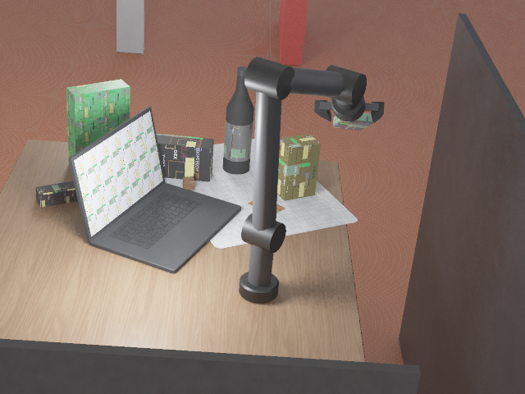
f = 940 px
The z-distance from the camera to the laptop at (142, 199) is 2.4 metres.
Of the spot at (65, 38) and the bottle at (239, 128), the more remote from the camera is the spot at (65, 38).
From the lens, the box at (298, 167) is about 2.5 metres away.
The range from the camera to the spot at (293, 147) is 2.4 metres.
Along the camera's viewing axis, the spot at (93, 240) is 2.3 metres out.
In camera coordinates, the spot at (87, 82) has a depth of 4.7 metres.
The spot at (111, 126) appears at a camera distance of 2.6 metres.
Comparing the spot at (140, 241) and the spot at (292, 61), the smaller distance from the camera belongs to the spot at (140, 241).
